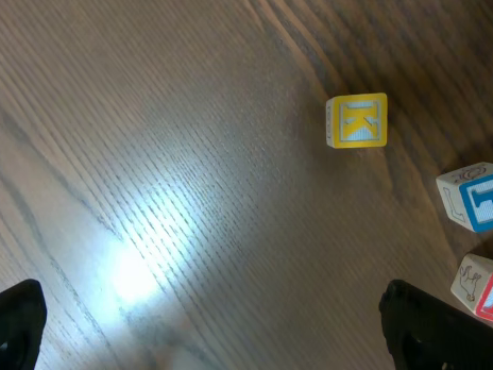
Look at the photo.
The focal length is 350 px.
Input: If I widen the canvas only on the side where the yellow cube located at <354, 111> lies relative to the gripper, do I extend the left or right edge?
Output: right
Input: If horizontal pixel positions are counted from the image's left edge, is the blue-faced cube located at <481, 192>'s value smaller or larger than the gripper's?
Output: larger
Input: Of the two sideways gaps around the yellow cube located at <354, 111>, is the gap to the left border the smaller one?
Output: no
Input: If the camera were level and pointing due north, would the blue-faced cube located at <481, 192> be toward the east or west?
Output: east
